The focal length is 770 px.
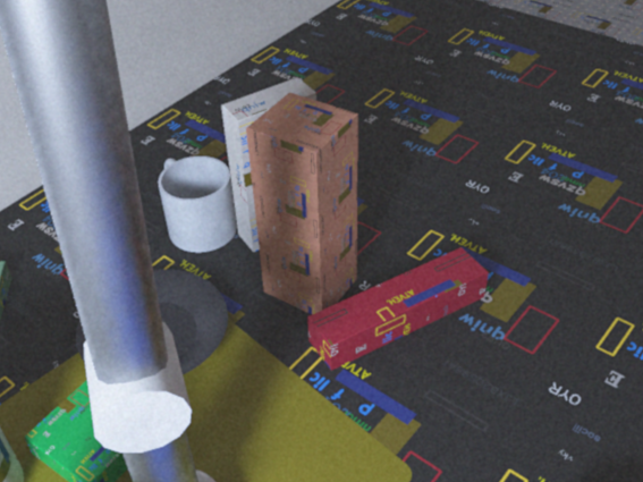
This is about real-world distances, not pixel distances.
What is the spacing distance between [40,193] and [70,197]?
639 mm

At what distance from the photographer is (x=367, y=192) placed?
36.69 inches

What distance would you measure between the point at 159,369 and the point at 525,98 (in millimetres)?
768

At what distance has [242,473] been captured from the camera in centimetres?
65.7

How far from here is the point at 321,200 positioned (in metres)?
0.68

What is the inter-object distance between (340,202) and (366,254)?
14.7 cm

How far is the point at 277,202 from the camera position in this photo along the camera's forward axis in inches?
27.95

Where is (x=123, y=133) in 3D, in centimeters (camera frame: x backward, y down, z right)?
(-35.2, -5.0, -9.2)

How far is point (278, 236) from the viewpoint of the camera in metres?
0.74

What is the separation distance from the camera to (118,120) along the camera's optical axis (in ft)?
1.14

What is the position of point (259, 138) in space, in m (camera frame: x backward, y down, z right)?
(-0.671, -0.089, -0.055)

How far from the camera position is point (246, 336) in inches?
30.30

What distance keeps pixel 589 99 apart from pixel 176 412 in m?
0.81

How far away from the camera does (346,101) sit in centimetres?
108.0
